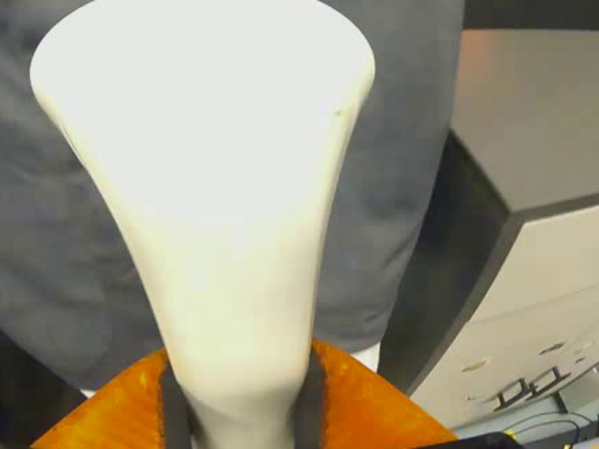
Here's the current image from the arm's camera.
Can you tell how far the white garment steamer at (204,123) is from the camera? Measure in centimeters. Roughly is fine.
I'd say 10 cm.
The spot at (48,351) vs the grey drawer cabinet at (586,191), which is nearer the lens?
It's the grey drawer cabinet at (586,191).
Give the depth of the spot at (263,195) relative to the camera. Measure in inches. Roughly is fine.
I'd say 4 in.
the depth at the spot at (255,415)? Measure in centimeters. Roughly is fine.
Roughly 12 cm.
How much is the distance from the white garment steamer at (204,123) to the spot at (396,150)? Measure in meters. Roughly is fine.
Estimated: 0.20 m.
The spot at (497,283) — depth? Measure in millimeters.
Around 325 mm.
